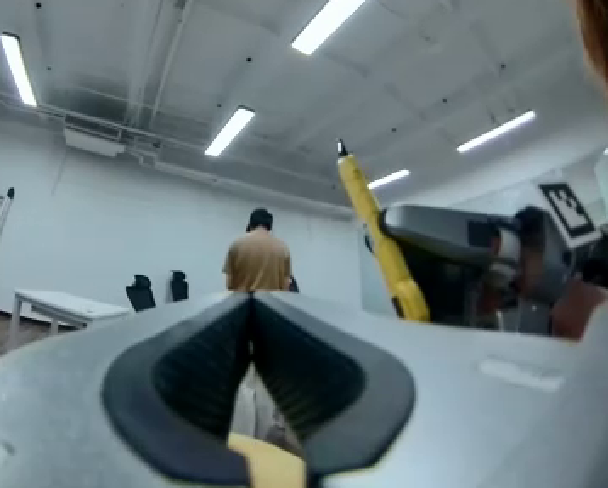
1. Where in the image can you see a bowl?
This photo doesn't show any bowl.
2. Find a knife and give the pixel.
(374, 238)
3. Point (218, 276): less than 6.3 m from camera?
Yes
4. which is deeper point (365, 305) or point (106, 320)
Point (365, 305) is deeper.
